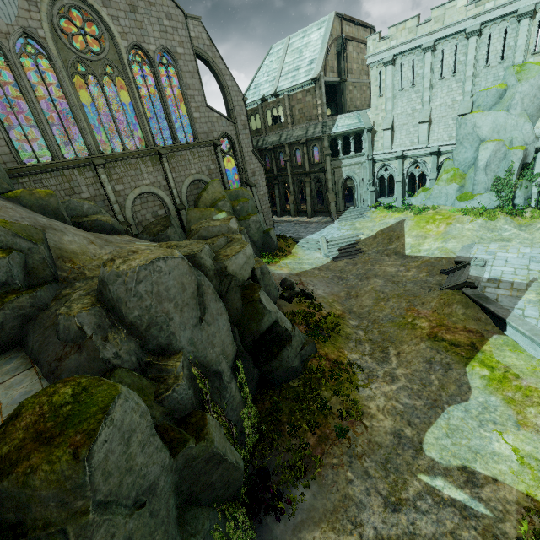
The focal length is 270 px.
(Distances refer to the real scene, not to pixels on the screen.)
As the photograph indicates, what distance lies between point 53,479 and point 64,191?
61.9 feet

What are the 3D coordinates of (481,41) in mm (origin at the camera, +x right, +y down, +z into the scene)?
(17014, -18372, 21734)

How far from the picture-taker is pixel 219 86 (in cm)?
2570

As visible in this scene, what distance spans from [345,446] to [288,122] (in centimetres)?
3321

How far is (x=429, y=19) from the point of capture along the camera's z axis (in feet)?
75.3

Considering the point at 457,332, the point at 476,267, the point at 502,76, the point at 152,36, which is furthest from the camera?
the point at 502,76

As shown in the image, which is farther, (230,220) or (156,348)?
(230,220)

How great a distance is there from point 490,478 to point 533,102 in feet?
86.8

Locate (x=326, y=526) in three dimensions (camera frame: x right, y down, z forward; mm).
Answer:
(1697, 7743, 8164)

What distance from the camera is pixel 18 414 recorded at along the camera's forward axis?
491cm

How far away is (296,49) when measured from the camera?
102 ft

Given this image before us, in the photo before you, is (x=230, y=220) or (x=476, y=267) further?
(x=476, y=267)

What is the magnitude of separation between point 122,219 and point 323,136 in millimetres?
21843

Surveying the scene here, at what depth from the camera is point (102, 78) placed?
61.2 ft

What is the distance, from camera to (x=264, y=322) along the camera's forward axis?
453 inches

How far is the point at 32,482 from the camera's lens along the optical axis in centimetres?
407

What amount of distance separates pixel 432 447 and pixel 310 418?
171 inches

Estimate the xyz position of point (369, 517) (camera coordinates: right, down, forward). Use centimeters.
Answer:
(301, 747, 814)

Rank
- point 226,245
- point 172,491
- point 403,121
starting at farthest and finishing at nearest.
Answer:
point 403,121
point 226,245
point 172,491

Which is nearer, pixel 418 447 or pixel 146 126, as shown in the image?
pixel 418 447

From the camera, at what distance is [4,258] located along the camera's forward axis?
885 cm

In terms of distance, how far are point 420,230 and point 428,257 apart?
3723mm

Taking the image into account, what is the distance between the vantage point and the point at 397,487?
8.70m
